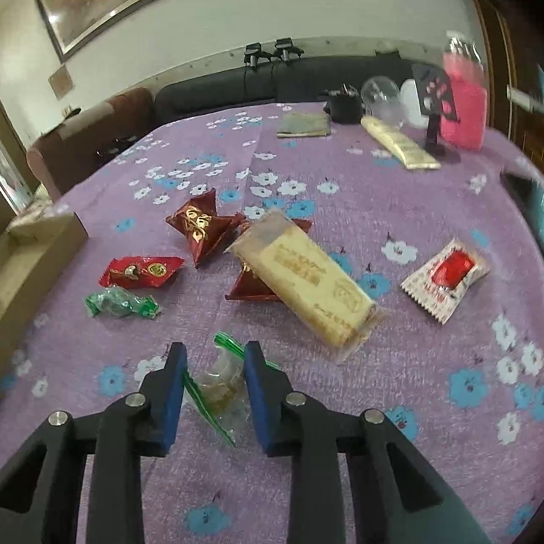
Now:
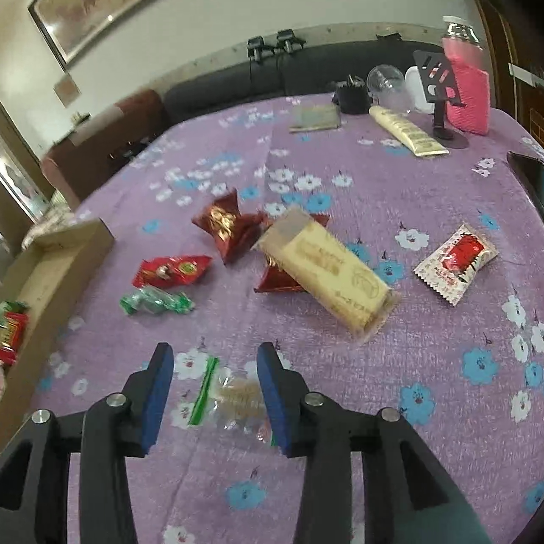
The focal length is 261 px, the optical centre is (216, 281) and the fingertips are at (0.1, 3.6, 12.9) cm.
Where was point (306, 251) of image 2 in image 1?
[284, 258]
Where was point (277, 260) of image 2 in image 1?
[252, 266]
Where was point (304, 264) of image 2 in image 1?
[281, 272]
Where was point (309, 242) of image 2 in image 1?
[288, 249]
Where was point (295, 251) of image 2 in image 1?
[272, 256]
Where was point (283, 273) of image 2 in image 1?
[258, 280]
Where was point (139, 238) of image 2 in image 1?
[111, 236]
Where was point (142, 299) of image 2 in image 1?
[107, 299]
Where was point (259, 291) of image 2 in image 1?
[231, 299]
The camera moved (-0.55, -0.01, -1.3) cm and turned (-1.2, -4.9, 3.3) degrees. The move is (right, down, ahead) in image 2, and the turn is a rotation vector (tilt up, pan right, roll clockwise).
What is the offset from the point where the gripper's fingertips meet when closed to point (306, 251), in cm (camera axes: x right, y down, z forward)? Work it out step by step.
Match in image 1: (284, 258)
Lens distortion: small
Without the rotation = (284, 258) rotated by (1.2, 4.9, -3.3) degrees = (307, 247)
Disparity in y = 247 - 251 = -4 px, too small to triangulate
Depth by eye ~ 13.9 cm
Right of the camera ~ 5.0 cm
Down from the camera ~ -1.7 cm
From the fingertips = (right, down, depth) - fingertips = (5.0, -1.7, 13.9) - (0.1, 3.6, 12.9) = (4.9, -5.3, 1.0) cm
If I closed now, would that point be between the fingertips? no
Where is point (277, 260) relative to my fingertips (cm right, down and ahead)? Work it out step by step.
Match in image 1: (252, 266)
Lens distortion: small
Without the rotation = (252, 266) rotated by (1.2, 4.9, -3.3) degrees = (274, 257)
Disparity in x = 274 - 277 = -3 px, too small to triangulate
Depth by eye ~ 14.3 cm
Right of the camera = (x - centre x) * depth / focal length = (277 - 216) * 14.3 / 261 = 3.3 cm
Down from the camera = (y - centre y) * depth / focal length = (260 - 281) * 14.3 / 261 = -1.2 cm
From the fingertips = (right, down, depth) - fingertips = (3.3, -1.2, 14.3) - (0.1, 3.6, 12.9) = (3.2, -4.8, 1.4) cm
If I closed now, would that point be between the fingertips? no
